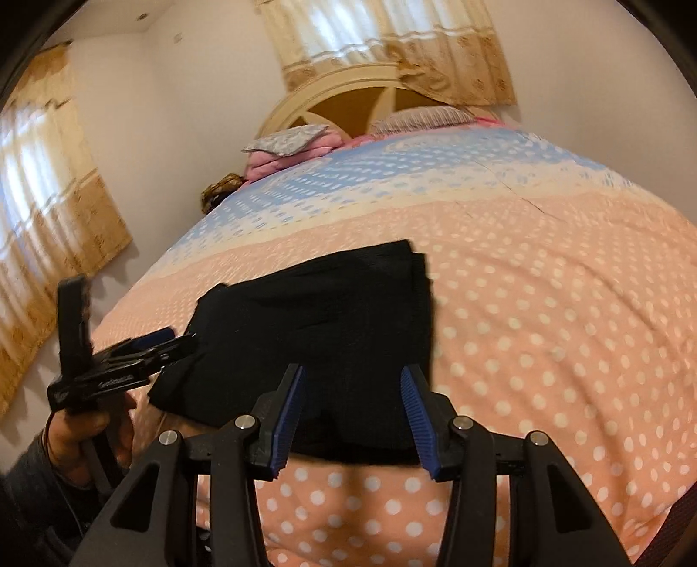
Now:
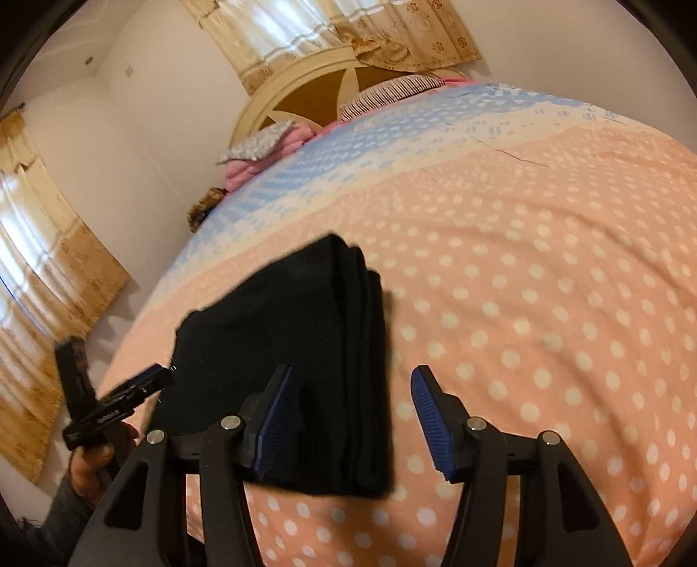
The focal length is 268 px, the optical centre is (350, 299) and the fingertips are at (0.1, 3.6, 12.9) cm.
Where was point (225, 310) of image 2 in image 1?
[263, 288]
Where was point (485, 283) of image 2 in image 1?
[511, 304]
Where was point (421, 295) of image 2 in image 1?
[461, 305]
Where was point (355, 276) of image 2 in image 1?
[421, 278]
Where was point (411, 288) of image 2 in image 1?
[453, 298]
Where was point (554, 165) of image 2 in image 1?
[572, 222]
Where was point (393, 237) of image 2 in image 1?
[436, 255]
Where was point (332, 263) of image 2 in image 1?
[411, 263]
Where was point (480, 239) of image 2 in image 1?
[508, 270]
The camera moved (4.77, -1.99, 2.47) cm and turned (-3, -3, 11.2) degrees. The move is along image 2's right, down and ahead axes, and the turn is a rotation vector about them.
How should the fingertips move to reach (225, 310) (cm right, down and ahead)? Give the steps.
Same point in image 1: (263, 288)
Lens distortion: too large to triangulate
Depth ~ 20.6 cm
Right of the camera ~ -10.4 cm
Down from the camera ~ 0.9 cm
Offset = (right, down, depth) - fingertips = (-10.4, 0.9, 20.6) - (0.1, 3.6, 12.9) = (-10.5, -2.7, 7.7) cm
Would the fingertips close on that exact spot? no
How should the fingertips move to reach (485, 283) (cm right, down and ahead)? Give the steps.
Same point in image 1: (511, 304)
Lens distortion: too large to triangulate
Depth ~ 14.3 cm
Right of the camera ~ 8.0 cm
Down from the camera ~ -0.9 cm
Offset = (right, down, depth) - fingertips = (8.0, -0.9, 14.3) - (0.1, 3.6, 12.9) = (7.9, -4.5, 1.4) cm
Would the fingertips close on that exact spot? no
